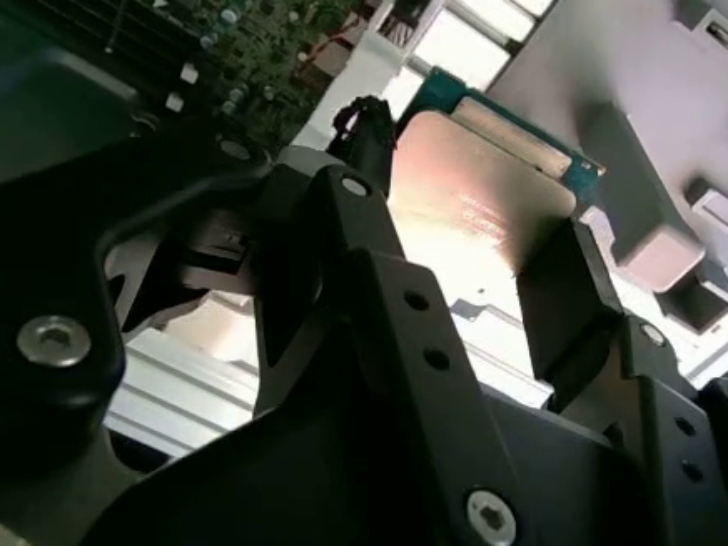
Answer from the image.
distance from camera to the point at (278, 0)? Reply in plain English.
The point at (278, 0) appears at a camera distance of 35 centimetres.
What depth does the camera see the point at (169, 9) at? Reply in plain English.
Relative to the camera, the point at (169, 9) sits at a depth of 36 centimetres.
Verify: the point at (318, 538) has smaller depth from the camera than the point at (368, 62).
yes
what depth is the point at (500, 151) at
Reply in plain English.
The point at (500, 151) appears at a camera distance of 14 centimetres.
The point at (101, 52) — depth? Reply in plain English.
The camera is separated from the point at (101, 52) by 38 centimetres.
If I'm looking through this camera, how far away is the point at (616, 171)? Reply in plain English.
The camera is separated from the point at (616, 171) by 33 centimetres.
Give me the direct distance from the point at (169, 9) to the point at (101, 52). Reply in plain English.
The actual distance between the point at (169, 9) and the point at (101, 52) is close to 5 centimetres.
